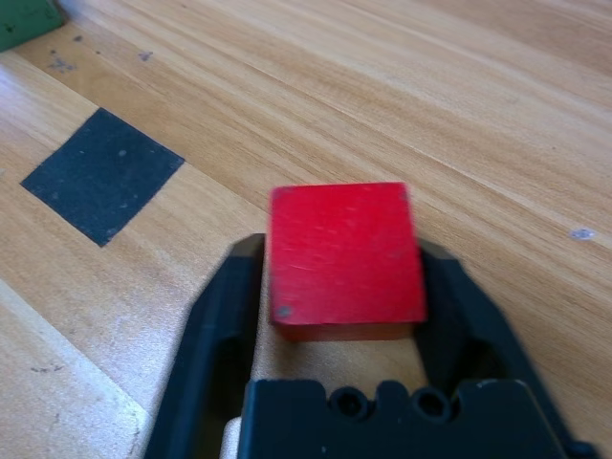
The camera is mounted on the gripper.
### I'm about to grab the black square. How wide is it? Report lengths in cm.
Around 4.8 centimeters

